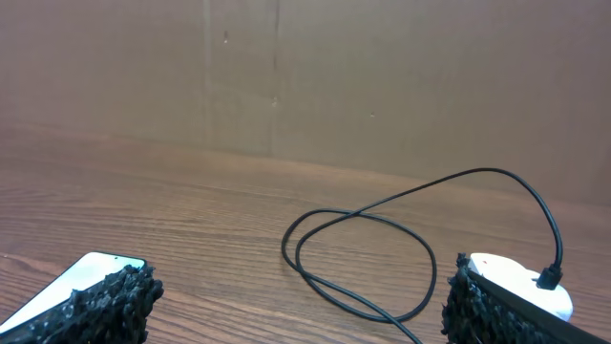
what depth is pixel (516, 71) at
around 20.1 inches
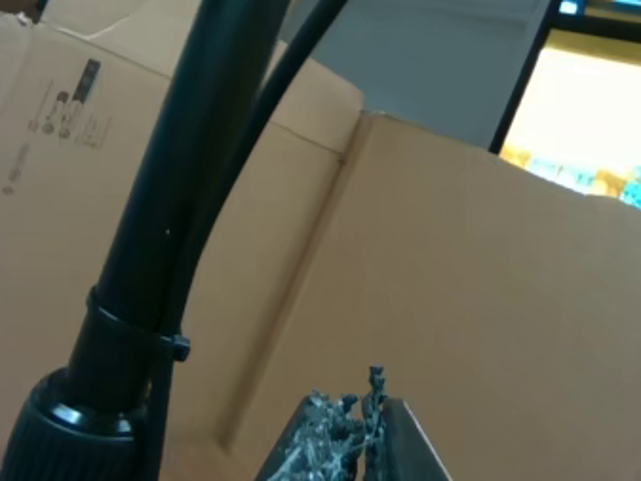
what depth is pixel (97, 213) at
around 40.8 inches
